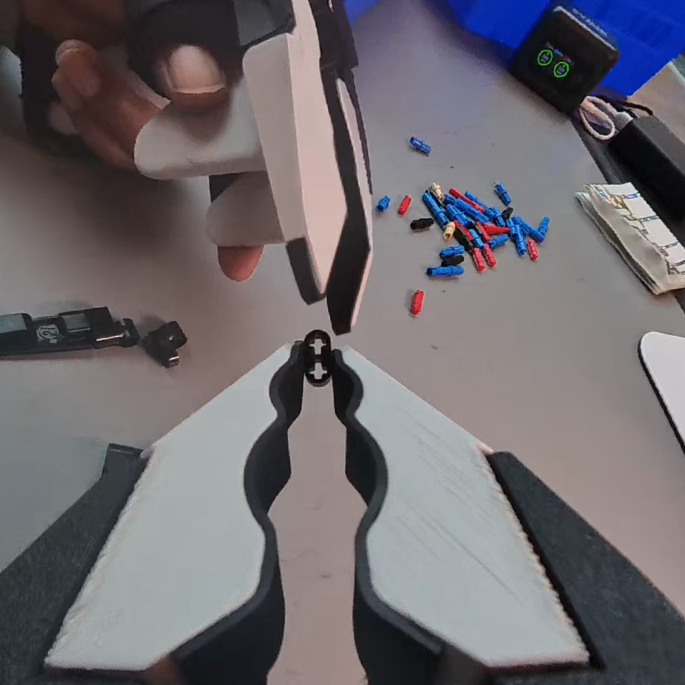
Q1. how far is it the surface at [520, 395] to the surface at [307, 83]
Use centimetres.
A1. Around 19.5 cm.

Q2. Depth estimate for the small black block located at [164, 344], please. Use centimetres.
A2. Around 19.9 cm.

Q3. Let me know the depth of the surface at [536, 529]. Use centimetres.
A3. Around 7.9 cm.

